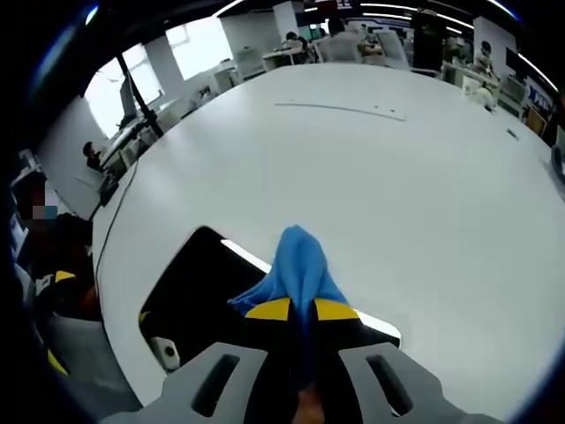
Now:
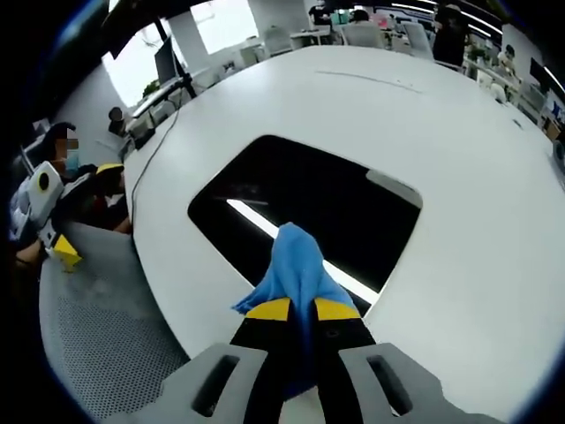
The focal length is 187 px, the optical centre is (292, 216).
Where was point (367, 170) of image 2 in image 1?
hidden
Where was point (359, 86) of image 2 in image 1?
[330, 123]
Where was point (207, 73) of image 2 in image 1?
[183, 100]
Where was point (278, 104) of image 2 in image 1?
[227, 165]
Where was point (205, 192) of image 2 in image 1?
[151, 305]
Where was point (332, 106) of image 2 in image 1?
[291, 167]
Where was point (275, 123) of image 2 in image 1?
[220, 201]
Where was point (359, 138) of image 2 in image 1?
[325, 231]
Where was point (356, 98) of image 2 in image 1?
[324, 147]
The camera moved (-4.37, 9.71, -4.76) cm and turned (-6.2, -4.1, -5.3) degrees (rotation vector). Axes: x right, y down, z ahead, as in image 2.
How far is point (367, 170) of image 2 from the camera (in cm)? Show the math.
Match in image 1: hidden, so can't triangulate
Depth ≈ 17.4 cm
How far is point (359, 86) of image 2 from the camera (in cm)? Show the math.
Match in image 1: (330, 123)
Lens distortion: too large to triangulate
Depth ≈ 30.3 cm
